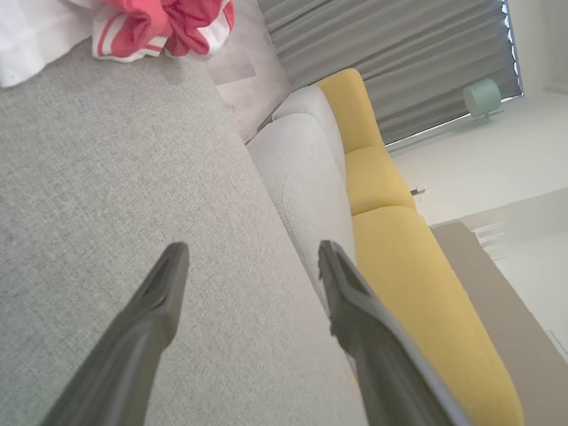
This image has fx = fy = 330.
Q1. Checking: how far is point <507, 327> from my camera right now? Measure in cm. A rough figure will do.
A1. Depth: 123 cm.

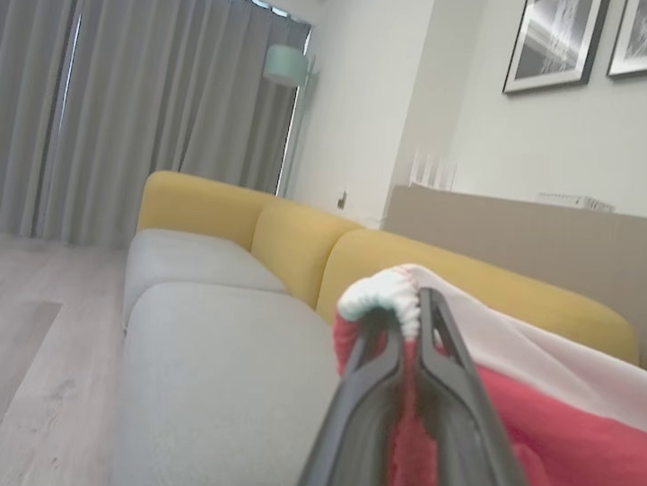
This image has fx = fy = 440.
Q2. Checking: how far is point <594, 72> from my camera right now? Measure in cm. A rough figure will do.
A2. Depth: 140 cm.

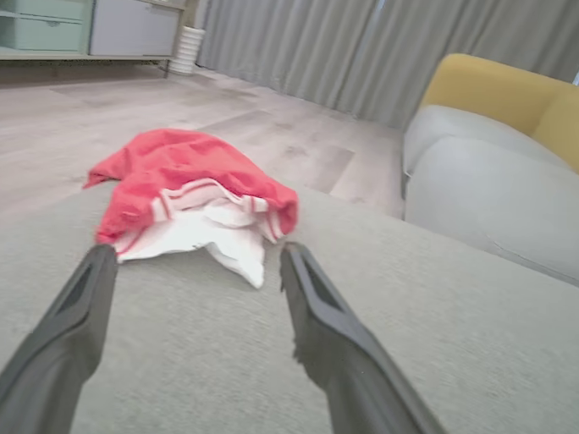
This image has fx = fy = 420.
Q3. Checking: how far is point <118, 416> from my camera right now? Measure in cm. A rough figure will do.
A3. Depth: 19 cm.

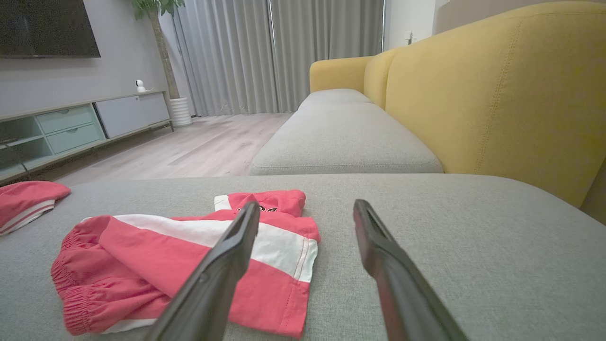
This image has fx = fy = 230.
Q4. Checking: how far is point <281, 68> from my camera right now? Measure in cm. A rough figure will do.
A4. Depth: 348 cm.

